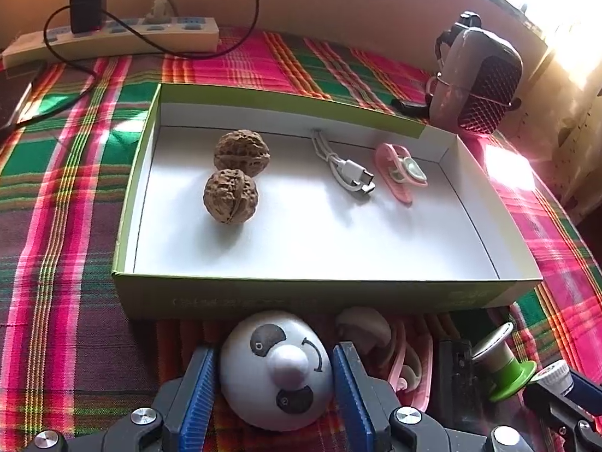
20 millimeters: is the round white panda-face toy seen at (275, 368) wider than that? Return a boolean.
True
If I'm looking through this camera, how far away is the box seen at (314, 250)? Answer in mm.
Approx. 180 millimeters
Find the real distance, not the image one, between the round white panda-face toy seen at (275, 368) and the box seen at (314, 250). Answer in mm.
Approx. 87 millimeters
